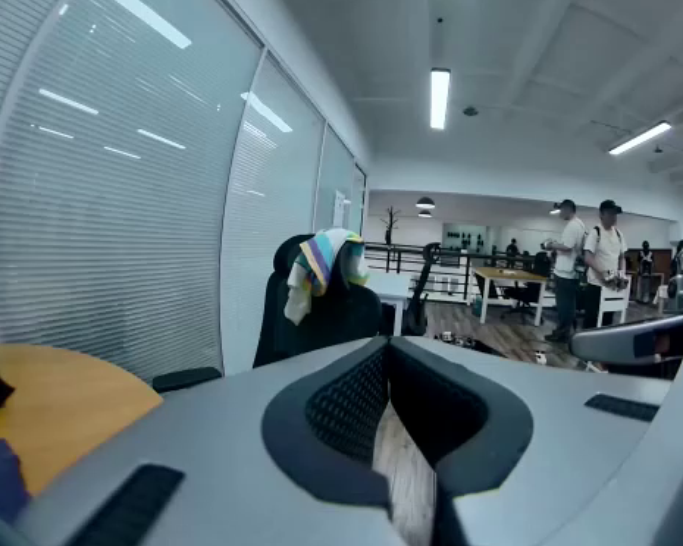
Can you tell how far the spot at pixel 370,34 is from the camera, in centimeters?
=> The depth is 164.8 cm.
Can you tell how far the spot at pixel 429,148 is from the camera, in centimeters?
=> The depth is 351.1 cm.
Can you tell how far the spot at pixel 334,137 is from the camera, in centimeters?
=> The depth is 225.6 cm.
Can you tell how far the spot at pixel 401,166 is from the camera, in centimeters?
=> The depth is 375.8 cm.
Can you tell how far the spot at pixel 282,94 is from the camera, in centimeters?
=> The depth is 133.0 cm.
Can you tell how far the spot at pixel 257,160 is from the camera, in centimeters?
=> The depth is 132.2 cm.
